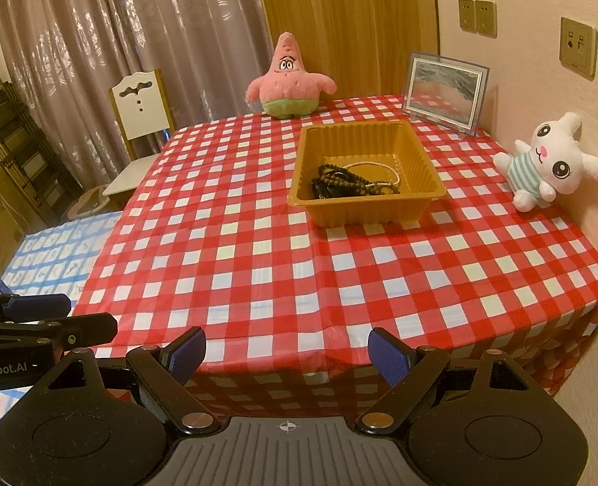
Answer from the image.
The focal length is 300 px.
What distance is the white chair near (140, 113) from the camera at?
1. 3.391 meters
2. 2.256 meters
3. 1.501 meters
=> 3
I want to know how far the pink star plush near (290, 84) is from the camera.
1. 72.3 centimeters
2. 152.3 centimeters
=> 1
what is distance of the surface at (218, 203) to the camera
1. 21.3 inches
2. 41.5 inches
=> 1
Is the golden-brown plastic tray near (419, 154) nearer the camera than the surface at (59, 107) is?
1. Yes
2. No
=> 1
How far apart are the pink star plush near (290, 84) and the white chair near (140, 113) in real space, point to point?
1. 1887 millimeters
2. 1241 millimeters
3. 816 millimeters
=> 2
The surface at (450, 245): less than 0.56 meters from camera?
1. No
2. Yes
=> 2
